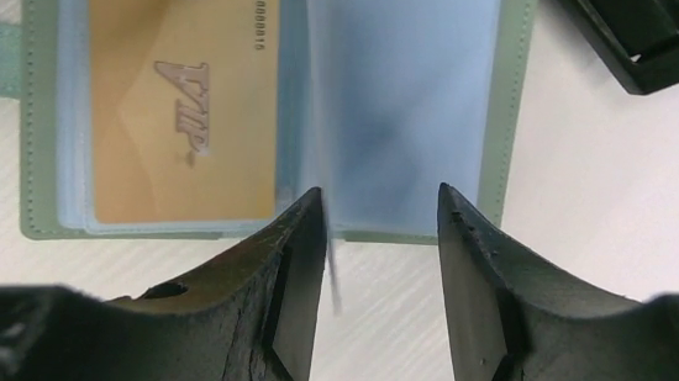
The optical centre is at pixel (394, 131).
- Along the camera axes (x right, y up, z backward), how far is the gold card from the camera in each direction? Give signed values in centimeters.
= (-6.5, 3.5, -14.9)
